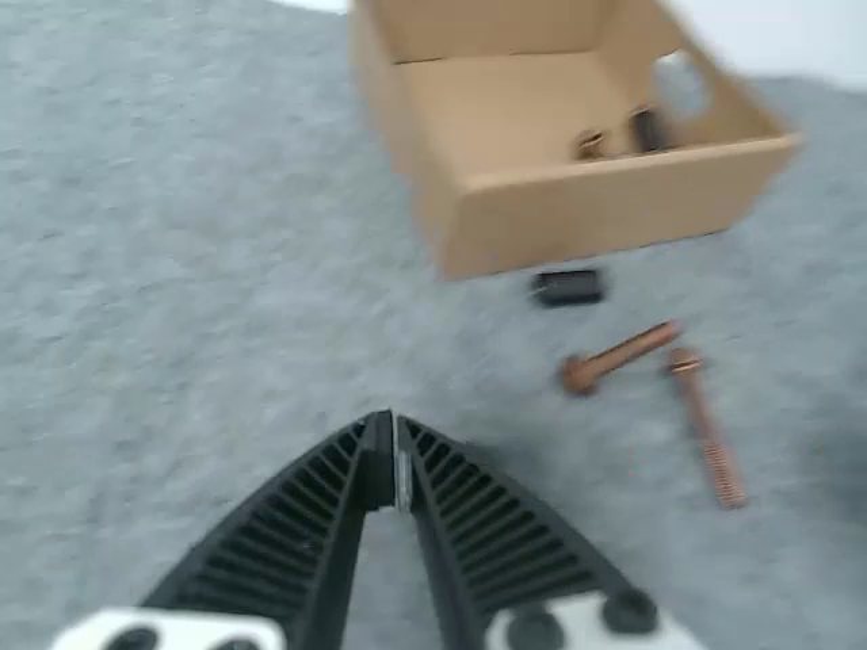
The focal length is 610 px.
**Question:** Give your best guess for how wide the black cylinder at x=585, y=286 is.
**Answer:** 17 mm

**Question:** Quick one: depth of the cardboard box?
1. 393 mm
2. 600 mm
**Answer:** 1.

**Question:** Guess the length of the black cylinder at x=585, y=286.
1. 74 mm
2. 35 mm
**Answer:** 2.

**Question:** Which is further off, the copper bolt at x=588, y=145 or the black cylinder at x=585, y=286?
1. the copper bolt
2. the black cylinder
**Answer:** 1.

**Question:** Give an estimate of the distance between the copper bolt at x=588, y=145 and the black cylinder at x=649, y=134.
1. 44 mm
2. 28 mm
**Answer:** 1.

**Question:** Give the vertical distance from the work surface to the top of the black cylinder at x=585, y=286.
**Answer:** 15 mm

